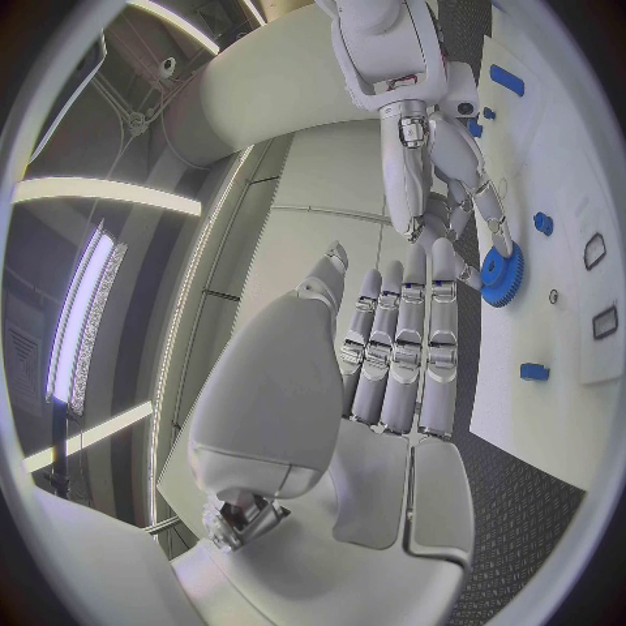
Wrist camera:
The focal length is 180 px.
> The point at [185, 249] closer than the point at [354, 295]?
Options: No | Yes
No
> I'm trying to figure out how much farther back the point at [235, 218] is than the point at [219, 140]. Any idea?
Options: 0.3 metres | 0.8 metres | 0.5 metres | 0.2 metres
0.5 metres
> Please report the distance between the lens and the point at [201, 318].
Options: 1.0 metres | 0.6 metres | 1.6 metres
1.6 metres
> Which is at a greater distance from the camera, the point at [335, 120] or the point at [215, 206]?
Options: the point at [335, 120] | the point at [215, 206]
the point at [215, 206]
> Measure how far the point at [215, 206] and the point at [219, 140] are from each other.
Options: 0.9 metres | 0.5 metres | 0.4 metres
0.5 metres
> The point at [235, 218] to the point at [185, 249], how far?
Options: 0.3 metres | 0.6 metres | 1.2 metres
0.6 metres
> What's the straight distance from the point at [354, 295] over to the point at [201, 318]?
Options: 1.6 metres | 4.7 metres | 0.9 metres | 2.7 metres
1.6 metres
